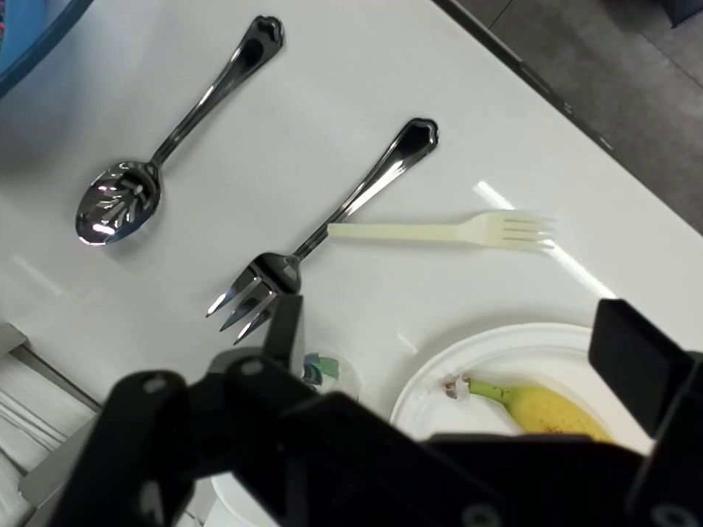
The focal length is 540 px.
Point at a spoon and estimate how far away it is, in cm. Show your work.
Position in the image: (126, 193)
Edges: (81, 240), (284, 36)
Size in pixels = √((284 - 81)² + (240 - 36)²) = 288 px
True size ≈ 21.2 cm
Distance = focal length × true size / size in pixels = 540 × 21.2 / 288 = 39.8 cm
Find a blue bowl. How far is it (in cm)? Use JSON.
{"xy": [23, 23], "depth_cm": 32.1}
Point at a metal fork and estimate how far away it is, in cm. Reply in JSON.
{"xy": [366, 191], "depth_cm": 36.9}
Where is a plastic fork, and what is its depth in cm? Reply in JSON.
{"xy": [441, 232], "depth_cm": 37.0}
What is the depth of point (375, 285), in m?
0.395
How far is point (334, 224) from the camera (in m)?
0.382
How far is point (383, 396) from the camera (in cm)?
42.6
